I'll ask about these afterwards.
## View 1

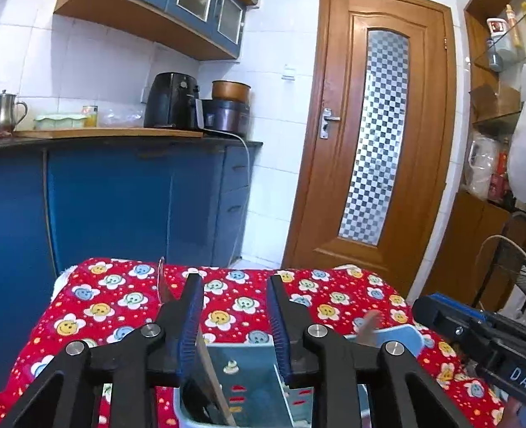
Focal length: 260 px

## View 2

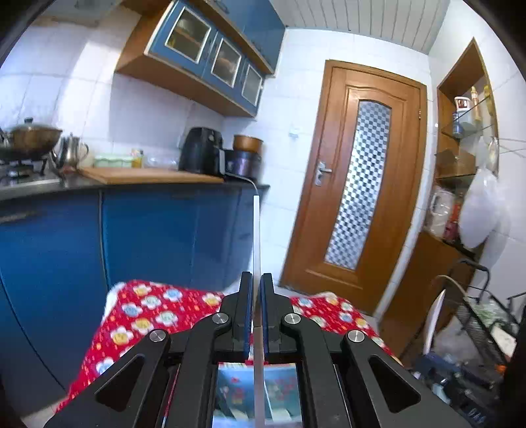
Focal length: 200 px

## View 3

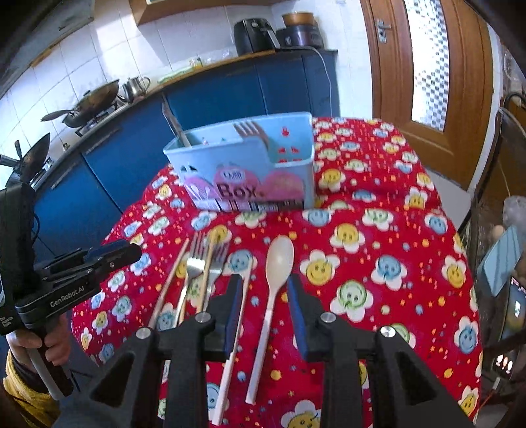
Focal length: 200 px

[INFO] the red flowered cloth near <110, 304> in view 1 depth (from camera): 0.28 m
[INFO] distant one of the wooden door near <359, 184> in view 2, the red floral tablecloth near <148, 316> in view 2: The wooden door
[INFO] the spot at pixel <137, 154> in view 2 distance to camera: 0.92 m
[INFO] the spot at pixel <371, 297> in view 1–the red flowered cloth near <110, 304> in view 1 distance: 0.42 m
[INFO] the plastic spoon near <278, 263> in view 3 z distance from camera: 0.20 m
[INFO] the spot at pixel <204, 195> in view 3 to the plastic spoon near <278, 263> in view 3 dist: 0.15 m
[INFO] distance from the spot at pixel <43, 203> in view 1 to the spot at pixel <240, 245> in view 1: 1.34 m
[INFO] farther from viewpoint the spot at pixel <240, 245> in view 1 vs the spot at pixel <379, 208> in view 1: The spot at pixel <240, 245> in view 1
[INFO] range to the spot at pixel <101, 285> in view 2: 0.50 m
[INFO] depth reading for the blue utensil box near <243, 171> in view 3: 0.23 m
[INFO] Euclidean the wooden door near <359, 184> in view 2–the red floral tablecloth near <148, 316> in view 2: 1.44 m
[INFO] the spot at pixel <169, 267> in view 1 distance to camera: 0.41 m
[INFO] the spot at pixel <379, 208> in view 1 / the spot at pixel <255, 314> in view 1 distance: 1.26 m
